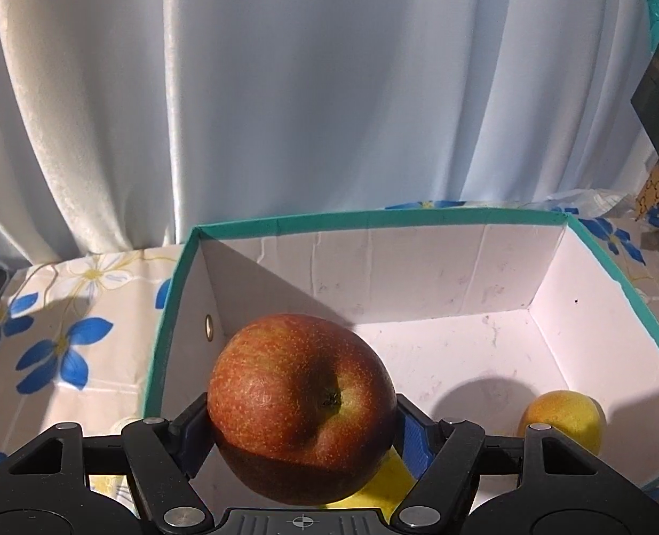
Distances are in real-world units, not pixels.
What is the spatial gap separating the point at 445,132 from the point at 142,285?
14.26 inches

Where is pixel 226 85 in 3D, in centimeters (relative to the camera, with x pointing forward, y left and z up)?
(31.5, 8.6, 16.1)

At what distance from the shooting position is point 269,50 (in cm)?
31.1

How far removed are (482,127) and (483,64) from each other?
0.261 ft

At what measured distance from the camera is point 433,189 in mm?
471

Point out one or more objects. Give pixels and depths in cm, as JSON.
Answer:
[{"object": "red apple", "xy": [303, 409], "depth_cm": 10.4}, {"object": "green box", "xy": [434, 217], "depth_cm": 26.8}]

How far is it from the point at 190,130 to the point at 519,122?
1.196 ft

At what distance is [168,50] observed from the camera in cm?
27.1

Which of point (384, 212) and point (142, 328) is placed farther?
point (142, 328)

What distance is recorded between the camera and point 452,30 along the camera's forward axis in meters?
0.34

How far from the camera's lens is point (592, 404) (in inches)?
8.04

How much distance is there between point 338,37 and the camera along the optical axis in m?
0.33

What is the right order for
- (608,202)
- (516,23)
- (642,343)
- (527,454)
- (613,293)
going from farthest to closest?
1. (608,202)
2. (516,23)
3. (613,293)
4. (642,343)
5. (527,454)

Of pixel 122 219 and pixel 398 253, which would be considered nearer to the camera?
pixel 398 253

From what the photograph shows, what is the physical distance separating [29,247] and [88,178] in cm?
13.7

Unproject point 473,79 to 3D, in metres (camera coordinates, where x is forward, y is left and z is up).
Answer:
(0.381, -0.157, 0.206)

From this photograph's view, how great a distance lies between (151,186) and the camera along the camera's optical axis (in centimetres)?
36.7

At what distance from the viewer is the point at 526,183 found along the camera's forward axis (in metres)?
0.48
